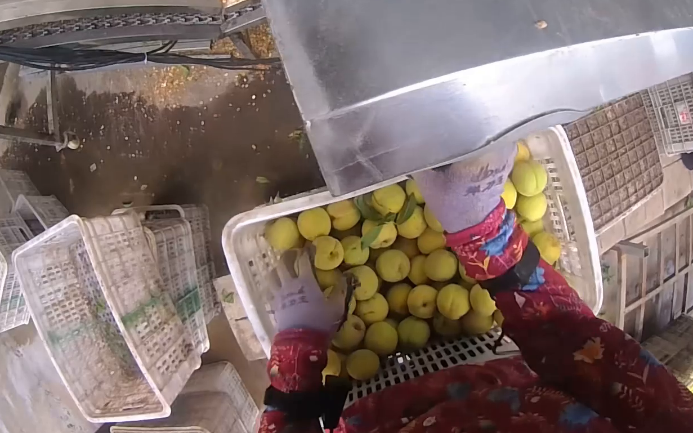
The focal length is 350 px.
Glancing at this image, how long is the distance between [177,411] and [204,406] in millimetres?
120

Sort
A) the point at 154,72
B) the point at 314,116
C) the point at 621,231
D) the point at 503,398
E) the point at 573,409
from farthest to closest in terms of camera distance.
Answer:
the point at 154,72, the point at 621,231, the point at 503,398, the point at 573,409, the point at 314,116

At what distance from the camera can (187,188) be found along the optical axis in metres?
1.52

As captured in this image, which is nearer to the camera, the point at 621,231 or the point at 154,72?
the point at 621,231

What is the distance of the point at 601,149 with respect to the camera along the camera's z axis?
0.74m

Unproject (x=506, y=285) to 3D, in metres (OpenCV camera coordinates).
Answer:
(0.157, 0.070, 0.312)

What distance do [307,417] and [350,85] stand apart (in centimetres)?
38.3

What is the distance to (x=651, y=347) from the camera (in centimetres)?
133.0

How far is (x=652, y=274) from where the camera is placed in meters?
1.41

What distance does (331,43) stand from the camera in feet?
0.44

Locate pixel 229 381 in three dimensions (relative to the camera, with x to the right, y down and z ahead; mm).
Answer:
(-561, 800, 1466)

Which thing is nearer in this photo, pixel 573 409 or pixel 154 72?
pixel 573 409

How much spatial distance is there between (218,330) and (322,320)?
1.55 m

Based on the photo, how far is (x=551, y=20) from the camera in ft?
0.45

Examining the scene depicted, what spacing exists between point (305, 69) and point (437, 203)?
0.671ft

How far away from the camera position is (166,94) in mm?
1481

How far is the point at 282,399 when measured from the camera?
14.13 inches

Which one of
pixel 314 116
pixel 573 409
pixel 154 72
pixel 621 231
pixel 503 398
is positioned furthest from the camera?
pixel 154 72

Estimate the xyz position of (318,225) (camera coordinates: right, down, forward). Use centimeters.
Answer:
(-5.0, 1.6, 61.3)

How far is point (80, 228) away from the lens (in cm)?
65.2

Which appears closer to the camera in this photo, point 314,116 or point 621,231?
point 314,116

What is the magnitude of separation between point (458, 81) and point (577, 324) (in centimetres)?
28.4

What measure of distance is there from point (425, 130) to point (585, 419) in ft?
0.87
